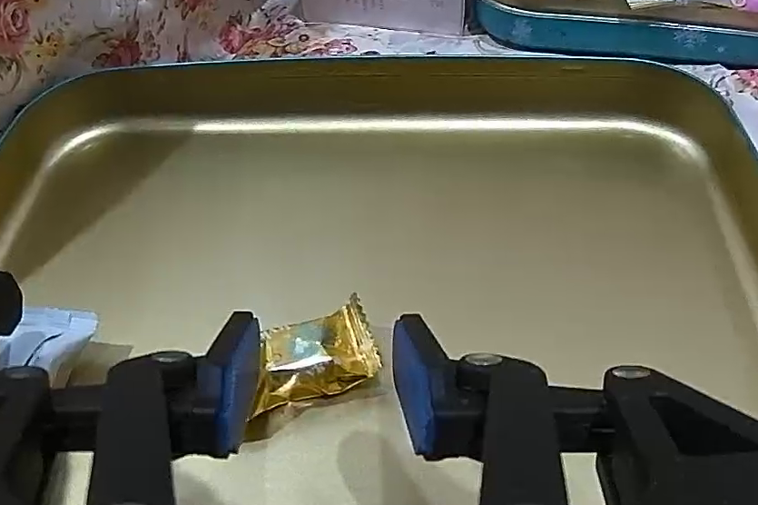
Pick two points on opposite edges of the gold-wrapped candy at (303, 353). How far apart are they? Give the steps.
Physical span ≈ 2.6 cm
Edges: (292, 323), (321, 398)
Span in pixels = sqrt((321 - 292)^2 + (398 - 323)^2) = 80 px
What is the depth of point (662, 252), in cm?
22.8
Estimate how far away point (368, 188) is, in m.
0.277
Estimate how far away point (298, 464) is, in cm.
18.9
